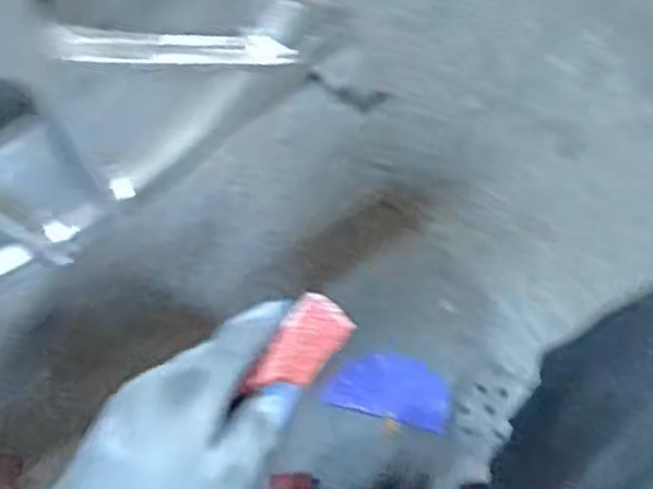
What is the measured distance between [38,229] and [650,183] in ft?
2.423

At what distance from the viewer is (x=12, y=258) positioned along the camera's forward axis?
0.515 m

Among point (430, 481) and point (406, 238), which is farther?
point (406, 238)

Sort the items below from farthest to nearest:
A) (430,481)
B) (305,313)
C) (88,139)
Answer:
(430,481)
(88,139)
(305,313)

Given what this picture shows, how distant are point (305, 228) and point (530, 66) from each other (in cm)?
36.6

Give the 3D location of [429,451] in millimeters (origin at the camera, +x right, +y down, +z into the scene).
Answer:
(109, 218, 853)

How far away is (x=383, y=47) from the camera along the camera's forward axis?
1.053 m

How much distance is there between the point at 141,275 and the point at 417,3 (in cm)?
52.5

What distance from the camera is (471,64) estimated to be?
105.2 centimetres

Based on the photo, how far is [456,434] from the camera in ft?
2.799

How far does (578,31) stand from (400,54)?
9.51 inches

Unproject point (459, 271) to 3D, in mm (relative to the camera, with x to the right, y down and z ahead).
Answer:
(158, 32, 955)

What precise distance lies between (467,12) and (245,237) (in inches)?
17.21

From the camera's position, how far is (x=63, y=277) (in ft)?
3.024

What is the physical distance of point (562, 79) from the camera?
3.376 ft

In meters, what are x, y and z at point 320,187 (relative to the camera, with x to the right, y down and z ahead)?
(-0.008, -0.074, 1.023)

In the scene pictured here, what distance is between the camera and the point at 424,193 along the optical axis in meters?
1.008

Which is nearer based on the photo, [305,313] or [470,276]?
[305,313]

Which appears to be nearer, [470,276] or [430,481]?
[430,481]

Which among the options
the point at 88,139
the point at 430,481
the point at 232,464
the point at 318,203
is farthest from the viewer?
the point at 318,203

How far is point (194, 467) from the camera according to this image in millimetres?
397

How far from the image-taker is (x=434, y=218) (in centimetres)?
99.0

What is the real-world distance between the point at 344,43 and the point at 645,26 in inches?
15.68
